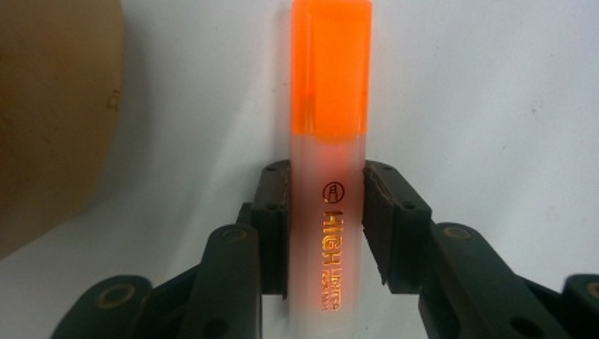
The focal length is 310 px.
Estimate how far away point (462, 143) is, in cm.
11.7
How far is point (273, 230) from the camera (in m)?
0.069
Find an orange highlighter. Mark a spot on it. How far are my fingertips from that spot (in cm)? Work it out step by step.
Where the fingertips would meet: pixel (323, 186), depth ≈ 11.2 cm
Orange highlighter: pixel (331, 21), depth ≈ 7.2 cm
Forward = object depth − fingertip depth = 7.2 − 11.2 = -4.0 cm
Right of the fingertips ≈ -0.1 cm
Down from the fingertips ≈ -4.1 cm
Straight-line distance = √(forward² + right² + down²) = √((-4.0)² + (-0.1)² + (-4.1)²) = 5.7 cm
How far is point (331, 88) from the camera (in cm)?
7.6
